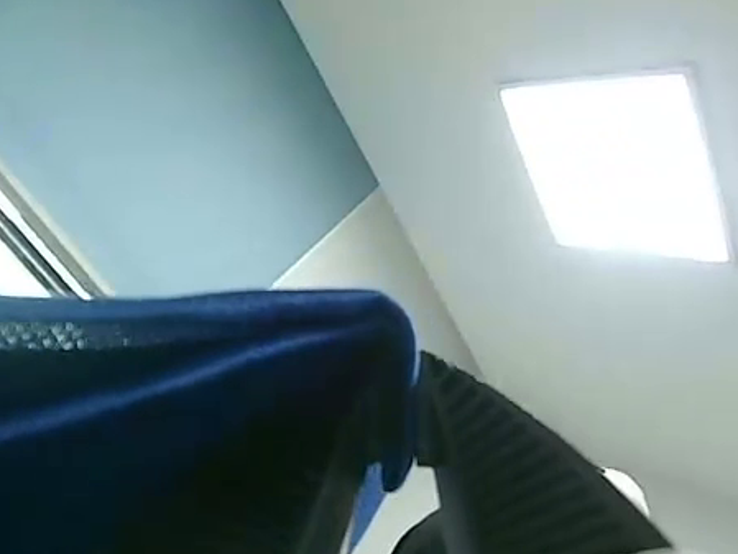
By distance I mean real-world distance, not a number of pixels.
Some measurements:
| the spot at pixel (539, 543) to the spot at pixel (728, 405) dist | 296 cm |
| the spot at pixel (288, 493) to the spot at pixel (574, 257) straight line | 265 cm |
| estimated depth of the spot at pixel (574, 257) | 263 cm |
| camera-to-spot at pixel (465, 114) distance | 246 cm |
| the spot at pixel (728, 405) range from camera | 269 cm |
| the spot at pixel (654, 64) or the spot at pixel (493, 209) farther away | the spot at pixel (493, 209) |
| estimated depth of the spot at pixel (288, 493) | 10 cm |
| the spot at pixel (539, 543) range from camera | 8 cm |
